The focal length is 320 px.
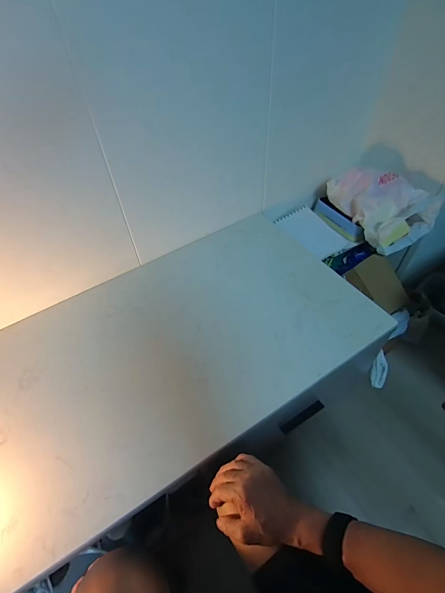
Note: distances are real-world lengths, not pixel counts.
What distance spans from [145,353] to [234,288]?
0.25 meters

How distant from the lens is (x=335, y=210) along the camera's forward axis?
3.253 ft

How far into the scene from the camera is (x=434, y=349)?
1108mm

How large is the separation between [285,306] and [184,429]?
0.34 m

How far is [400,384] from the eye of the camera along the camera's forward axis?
1.03 m

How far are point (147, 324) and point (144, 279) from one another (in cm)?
12.5

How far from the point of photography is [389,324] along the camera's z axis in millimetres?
684

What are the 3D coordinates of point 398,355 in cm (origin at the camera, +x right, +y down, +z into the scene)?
(60.0, 20.3, 110.2)

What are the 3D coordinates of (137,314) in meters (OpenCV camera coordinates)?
(-0.197, 0.041, 0.744)

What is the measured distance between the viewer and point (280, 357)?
2.142 feet

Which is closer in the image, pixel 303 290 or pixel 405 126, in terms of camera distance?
pixel 303 290

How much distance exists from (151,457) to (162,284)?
38.0 cm

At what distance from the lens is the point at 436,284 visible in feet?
3.94

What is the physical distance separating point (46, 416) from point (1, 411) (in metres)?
0.09

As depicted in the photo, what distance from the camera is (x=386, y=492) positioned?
866mm

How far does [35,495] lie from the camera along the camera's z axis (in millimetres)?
518

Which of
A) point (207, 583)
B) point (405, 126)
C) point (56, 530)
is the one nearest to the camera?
point (56, 530)

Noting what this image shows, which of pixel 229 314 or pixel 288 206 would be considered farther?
pixel 288 206

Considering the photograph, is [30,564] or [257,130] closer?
[30,564]

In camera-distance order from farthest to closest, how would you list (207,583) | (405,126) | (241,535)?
(405,126)
(207,583)
(241,535)

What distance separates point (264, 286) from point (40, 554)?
62.1 centimetres

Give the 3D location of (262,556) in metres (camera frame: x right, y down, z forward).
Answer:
(0.055, 0.357, 0.440)

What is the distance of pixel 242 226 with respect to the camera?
941mm
